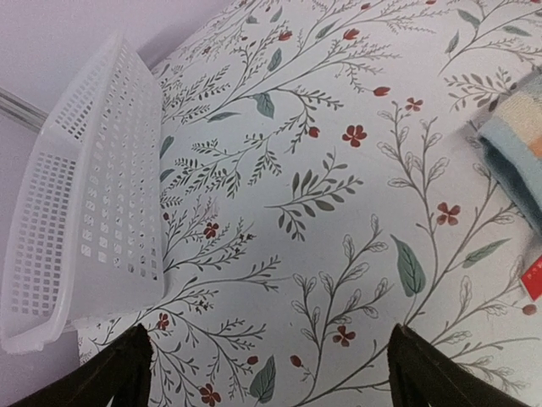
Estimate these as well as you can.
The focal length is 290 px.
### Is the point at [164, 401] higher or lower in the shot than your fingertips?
lower

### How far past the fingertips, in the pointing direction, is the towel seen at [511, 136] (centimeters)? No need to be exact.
roughly 5 centimeters

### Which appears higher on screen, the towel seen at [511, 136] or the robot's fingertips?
the towel seen at [511, 136]

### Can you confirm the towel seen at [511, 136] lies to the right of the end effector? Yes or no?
yes

